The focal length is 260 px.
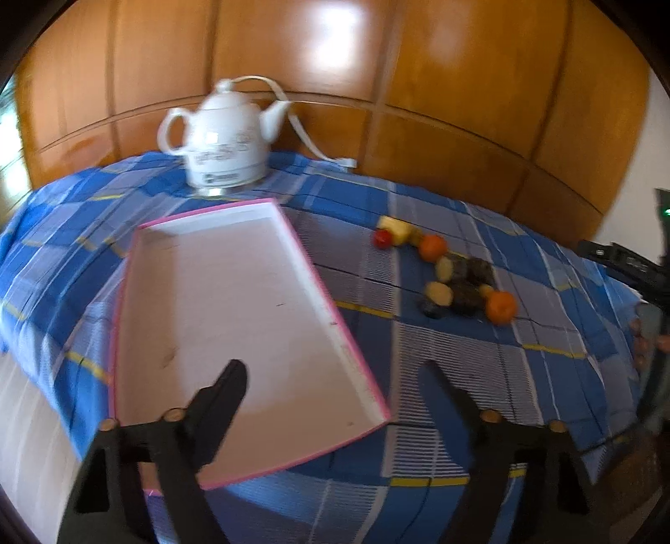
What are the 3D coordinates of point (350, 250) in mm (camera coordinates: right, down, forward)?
(22, -50, 315)

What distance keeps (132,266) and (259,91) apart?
0.451 meters

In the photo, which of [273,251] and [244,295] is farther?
[273,251]

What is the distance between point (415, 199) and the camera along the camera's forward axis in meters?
0.461

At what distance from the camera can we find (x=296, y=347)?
207mm

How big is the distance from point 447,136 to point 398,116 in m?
0.112

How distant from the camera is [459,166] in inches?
18.73

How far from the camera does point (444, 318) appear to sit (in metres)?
0.262

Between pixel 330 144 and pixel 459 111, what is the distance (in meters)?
0.294

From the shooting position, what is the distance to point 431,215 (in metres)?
0.428

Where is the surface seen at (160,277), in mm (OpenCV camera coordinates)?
(-189, -15, 236)

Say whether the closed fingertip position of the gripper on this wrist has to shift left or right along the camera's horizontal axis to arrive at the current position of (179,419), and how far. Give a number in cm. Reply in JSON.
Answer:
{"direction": "left", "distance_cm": 4.7}

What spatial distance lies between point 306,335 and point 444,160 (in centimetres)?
49.4

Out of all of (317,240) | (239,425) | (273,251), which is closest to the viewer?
(239,425)

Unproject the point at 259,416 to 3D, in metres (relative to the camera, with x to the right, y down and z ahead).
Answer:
(-0.053, 0.089, 0.163)

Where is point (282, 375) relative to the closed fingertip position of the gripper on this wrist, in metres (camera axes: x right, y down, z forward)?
(-0.038, 0.030, 0.058)

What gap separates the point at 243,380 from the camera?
97mm

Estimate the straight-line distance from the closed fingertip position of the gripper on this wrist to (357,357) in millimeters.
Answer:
52

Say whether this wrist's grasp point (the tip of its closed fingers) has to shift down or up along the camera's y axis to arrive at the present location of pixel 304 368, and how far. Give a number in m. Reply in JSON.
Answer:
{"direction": "down", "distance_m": 0.025}

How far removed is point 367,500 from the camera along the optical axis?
0.434ft

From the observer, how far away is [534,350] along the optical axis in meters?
0.246

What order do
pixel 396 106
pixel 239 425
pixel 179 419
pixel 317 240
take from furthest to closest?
pixel 396 106 → pixel 317 240 → pixel 239 425 → pixel 179 419

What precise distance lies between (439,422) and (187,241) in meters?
0.320

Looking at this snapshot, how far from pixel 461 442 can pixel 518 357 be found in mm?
249

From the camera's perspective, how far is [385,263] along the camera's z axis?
0.310 meters

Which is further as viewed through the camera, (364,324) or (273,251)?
(273,251)

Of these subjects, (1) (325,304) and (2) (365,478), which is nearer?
(2) (365,478)
